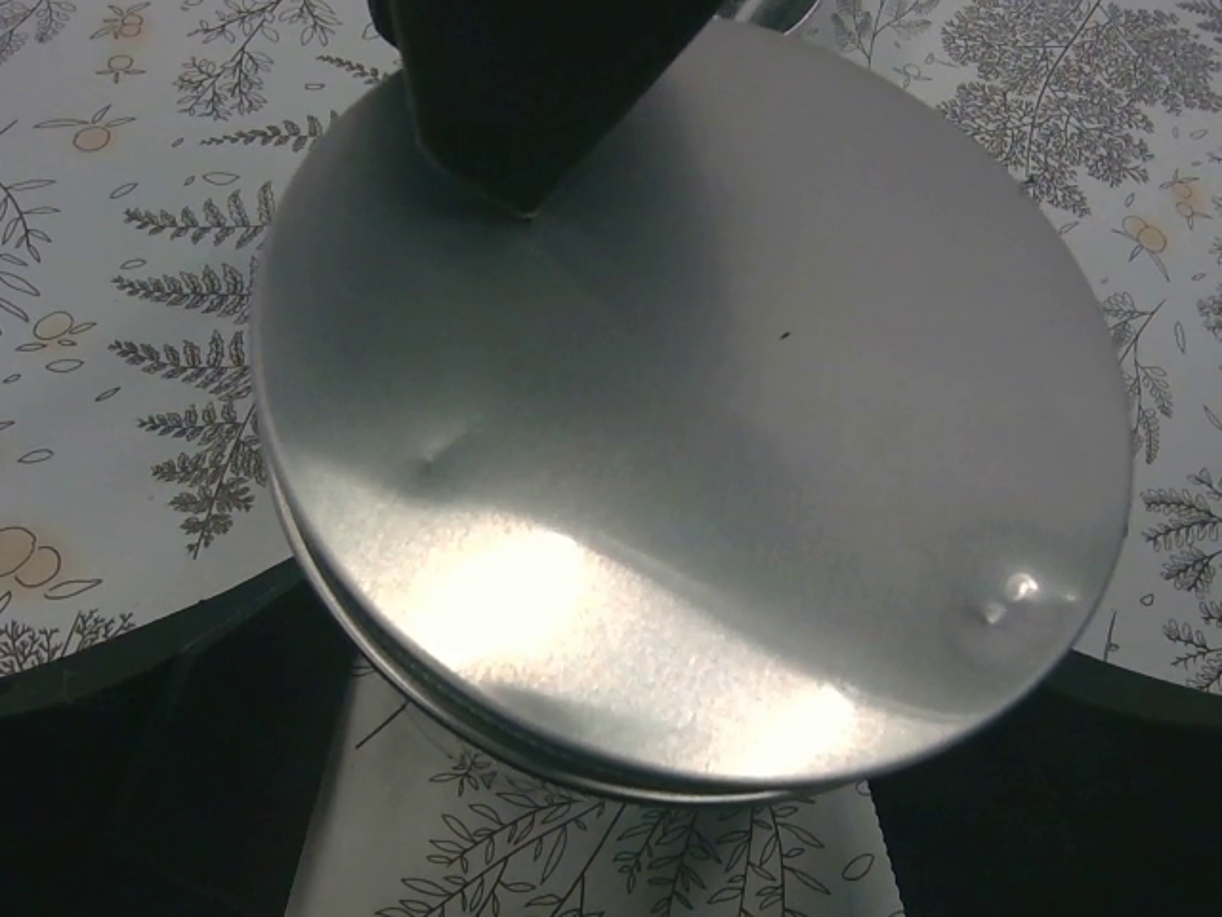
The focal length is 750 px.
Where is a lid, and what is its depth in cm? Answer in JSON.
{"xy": [688, 419], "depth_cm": 6.6}
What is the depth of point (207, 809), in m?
0.091
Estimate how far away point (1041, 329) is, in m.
0.074
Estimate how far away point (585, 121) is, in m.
0.062
